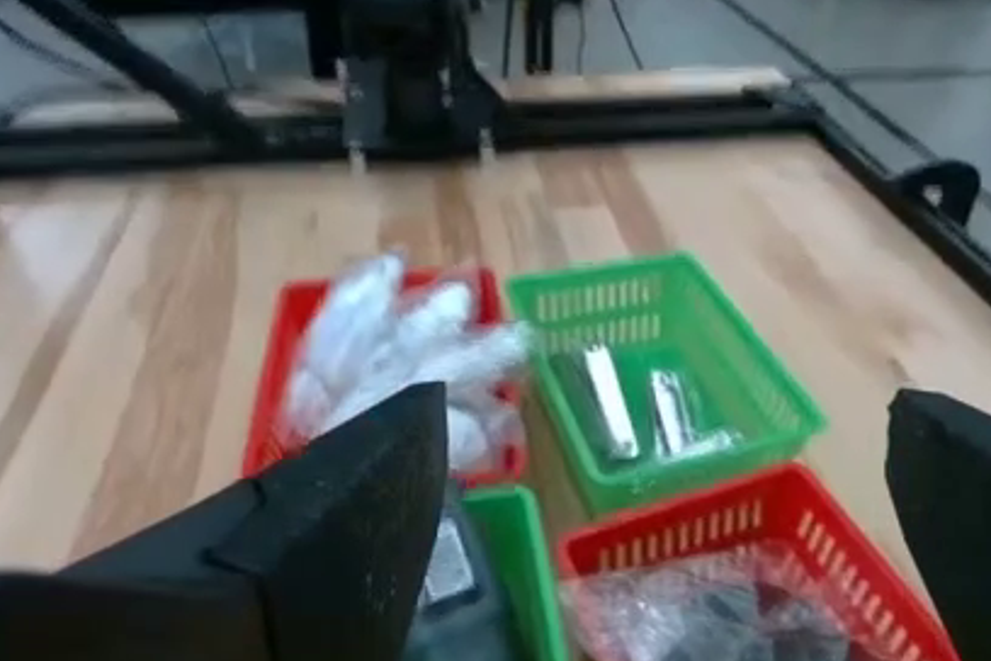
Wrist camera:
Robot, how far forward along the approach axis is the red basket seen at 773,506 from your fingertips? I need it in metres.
Something like 0.182 m.
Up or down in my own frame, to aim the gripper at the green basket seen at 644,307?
In the gripper frame, pointing straight at the green basket seen at 644,307 requires the gripper to move down.
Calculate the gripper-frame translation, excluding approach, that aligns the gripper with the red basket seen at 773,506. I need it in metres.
Move the gripper 0.066 m to the right and 0.151 m down.
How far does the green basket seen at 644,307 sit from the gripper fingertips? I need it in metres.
Something like 0.360 m.
